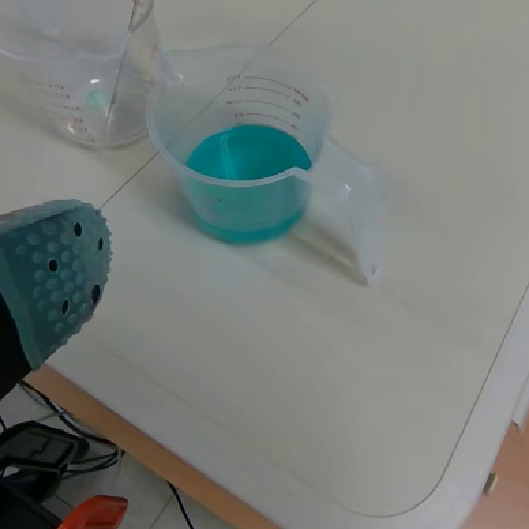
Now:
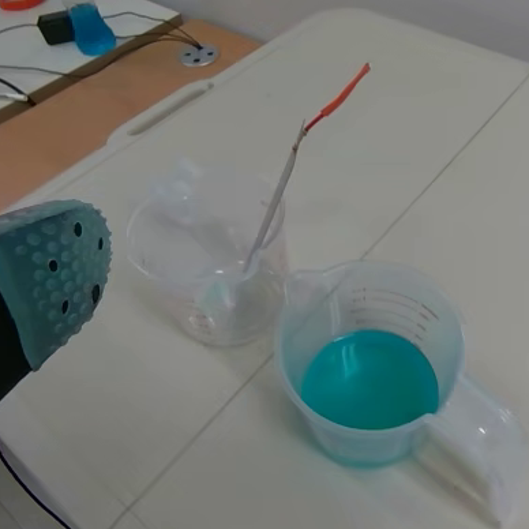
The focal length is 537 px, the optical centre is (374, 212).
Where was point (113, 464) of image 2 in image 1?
out of view
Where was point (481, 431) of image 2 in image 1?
[347, 187]
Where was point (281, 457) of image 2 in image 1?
[168, 240]
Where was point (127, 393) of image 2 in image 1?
[6, 193]
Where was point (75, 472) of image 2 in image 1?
out of view
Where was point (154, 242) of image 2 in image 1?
[16, 33]
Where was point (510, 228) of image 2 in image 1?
[390, 44]
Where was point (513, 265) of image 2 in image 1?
[390, 77]
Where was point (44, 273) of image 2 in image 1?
on the gripper
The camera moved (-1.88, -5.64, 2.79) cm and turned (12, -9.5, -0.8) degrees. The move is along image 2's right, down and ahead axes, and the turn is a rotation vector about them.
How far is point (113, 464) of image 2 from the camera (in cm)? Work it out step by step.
Same point in image 1: out of view, so can't triangulate
Depth by eye ≈ 30.6 cm
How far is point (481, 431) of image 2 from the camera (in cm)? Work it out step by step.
Same point in image 1: (347, 187)
Lens distortion: small
Without the rotation = (347, 187) rotated by (-12, 9.5, 0.8) degrees = (436, 301)
Shift in y = 301 - 431 = -130 px
Pixels from centre = 301 - 212 = 89 px
Depth = (focal length · move down - pixels from centre · move ahead) / shift = (537 · (-5.64) - 89 · 2.79) / (-130) = (-3028.68 - 248.31) / (-130) = -3276.99 / (-130) = 25.2 cm
